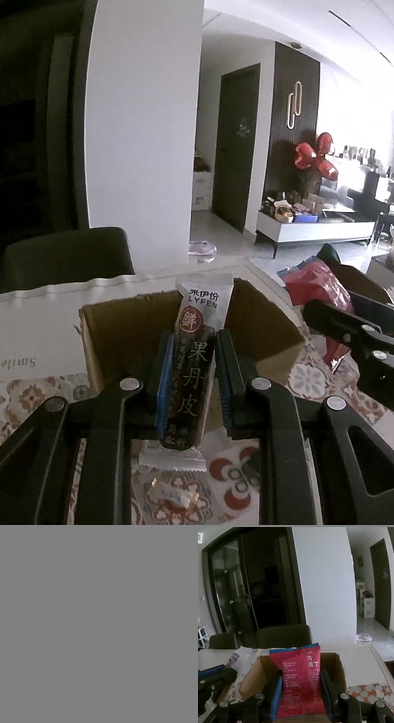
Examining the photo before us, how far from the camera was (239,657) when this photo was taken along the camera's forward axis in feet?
0.475

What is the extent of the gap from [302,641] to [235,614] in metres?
1.449

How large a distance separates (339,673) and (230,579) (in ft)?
6.145

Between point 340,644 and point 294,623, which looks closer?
point 340,644

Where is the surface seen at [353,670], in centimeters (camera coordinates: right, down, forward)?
(22.6, 17.4, 41.7)

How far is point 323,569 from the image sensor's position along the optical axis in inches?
46.61

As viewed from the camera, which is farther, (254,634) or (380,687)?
(254,634)

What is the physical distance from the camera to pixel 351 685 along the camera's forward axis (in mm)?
348

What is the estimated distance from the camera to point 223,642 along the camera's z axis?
851mm

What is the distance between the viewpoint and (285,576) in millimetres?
1441

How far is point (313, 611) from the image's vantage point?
1365mm

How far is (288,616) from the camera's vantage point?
161.9cm

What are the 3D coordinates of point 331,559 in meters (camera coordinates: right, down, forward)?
(0.364, -0.717, 1.129)

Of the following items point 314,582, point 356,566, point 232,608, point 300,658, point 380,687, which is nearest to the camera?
point 300,658

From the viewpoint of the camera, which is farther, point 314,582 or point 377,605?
point 377,605

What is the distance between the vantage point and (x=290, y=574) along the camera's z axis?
138.5 centimetres

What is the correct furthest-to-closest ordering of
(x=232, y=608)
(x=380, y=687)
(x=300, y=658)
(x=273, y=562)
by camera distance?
(x=232, y=608), (x=273, y=562), (x=380, y=687), (x=300, y=658)

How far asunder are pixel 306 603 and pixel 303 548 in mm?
635

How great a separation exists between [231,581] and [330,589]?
54.20 inches

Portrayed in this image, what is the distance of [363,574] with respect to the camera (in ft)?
11.010

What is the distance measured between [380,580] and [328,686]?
328.5cm

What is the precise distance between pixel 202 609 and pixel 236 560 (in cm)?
107.3

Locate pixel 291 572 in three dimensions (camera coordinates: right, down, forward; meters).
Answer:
(-0.054, -0.624, 1.367)
